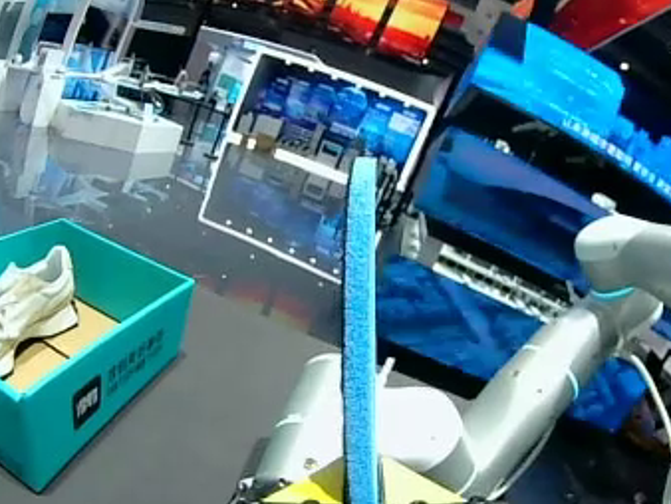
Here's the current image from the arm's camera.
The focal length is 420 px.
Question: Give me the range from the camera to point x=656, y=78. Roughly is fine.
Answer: I'd estimate 385 centimeters.

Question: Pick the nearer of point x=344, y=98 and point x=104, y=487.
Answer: It looks like point x=104, y=487 is nearer.

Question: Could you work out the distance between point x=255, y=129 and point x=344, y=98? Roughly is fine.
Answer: ~127 centimeters

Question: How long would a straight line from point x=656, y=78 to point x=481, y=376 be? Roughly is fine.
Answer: Estimated: 467 centimeters.

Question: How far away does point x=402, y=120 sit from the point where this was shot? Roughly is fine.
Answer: Roughly 526 centimeters.

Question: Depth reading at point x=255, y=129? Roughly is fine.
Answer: It's about 554 centimeters away.

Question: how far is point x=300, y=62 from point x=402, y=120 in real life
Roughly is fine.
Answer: 157 centimeters

